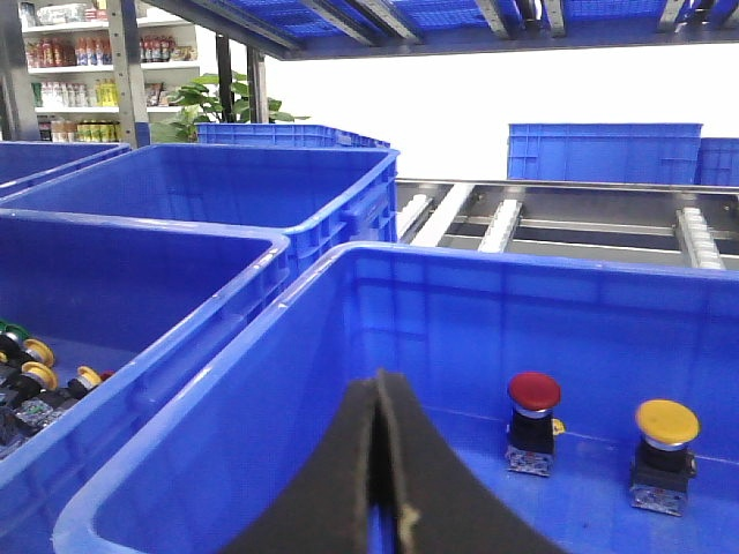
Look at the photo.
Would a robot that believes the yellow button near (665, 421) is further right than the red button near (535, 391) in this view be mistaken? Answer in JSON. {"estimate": "no"}
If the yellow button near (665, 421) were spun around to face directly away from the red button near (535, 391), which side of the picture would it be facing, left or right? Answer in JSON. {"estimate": "right"}
